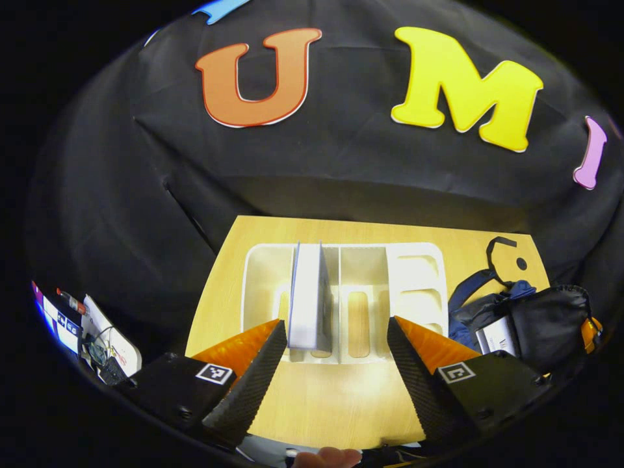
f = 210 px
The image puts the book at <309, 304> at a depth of 21.6 centimeters.
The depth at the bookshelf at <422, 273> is 30.4 centimeters.
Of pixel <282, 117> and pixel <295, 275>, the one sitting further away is pixel <282, 117>.
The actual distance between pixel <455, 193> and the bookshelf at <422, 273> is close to 28.2 centimeters.
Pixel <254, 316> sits 34.4 centimeters from the camera.
